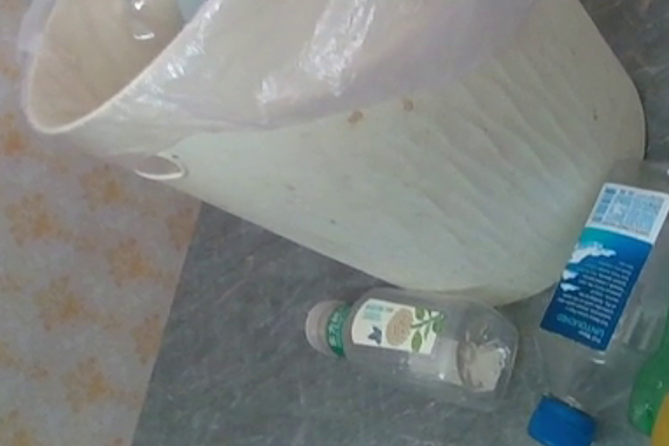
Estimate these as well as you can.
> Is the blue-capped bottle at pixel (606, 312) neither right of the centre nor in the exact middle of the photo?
no
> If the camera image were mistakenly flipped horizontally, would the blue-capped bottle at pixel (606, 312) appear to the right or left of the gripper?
left
